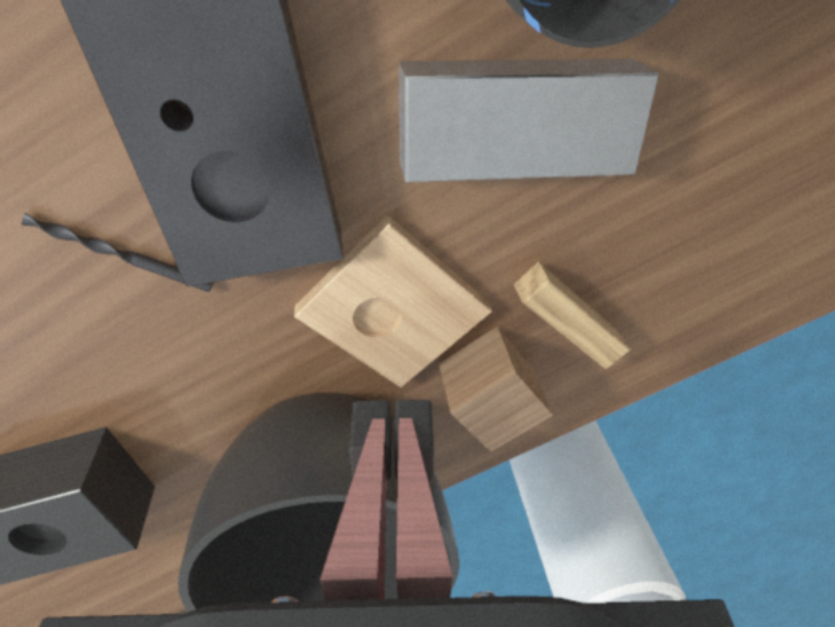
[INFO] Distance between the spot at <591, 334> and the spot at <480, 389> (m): 0.06
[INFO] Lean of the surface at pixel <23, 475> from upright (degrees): 0
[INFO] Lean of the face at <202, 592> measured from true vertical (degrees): 1
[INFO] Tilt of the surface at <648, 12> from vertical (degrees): 2
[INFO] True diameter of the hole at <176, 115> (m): 0.01
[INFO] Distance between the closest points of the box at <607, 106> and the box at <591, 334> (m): 0.05
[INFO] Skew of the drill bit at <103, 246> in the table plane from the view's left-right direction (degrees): 30
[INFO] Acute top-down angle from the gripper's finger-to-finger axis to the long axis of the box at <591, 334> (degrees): 43
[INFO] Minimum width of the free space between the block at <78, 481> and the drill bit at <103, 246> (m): 0.09
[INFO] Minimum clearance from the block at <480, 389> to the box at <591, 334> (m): 0.02
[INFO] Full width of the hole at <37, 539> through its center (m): 0.02
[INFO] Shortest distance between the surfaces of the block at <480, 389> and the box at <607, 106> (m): 0.08
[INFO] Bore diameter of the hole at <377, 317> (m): 0.02
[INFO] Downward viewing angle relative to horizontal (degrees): 54
